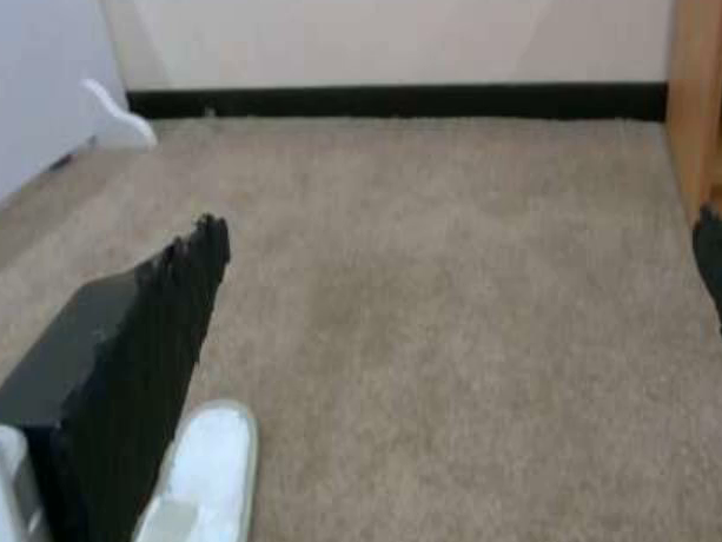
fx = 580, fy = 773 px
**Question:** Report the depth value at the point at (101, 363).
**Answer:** Estimated at 8.4 centimetres.

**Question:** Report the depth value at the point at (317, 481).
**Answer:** Estimated at 53.8 centimetres.

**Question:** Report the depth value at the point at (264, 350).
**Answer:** Estimated at 68.5 centimetres.

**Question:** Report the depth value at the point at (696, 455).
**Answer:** Estimated at 48.2 centimetres.

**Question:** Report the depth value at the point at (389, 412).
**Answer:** Estimated at 58.3 centimetres.

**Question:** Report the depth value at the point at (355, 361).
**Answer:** Estimated at 64.5 centimetres.

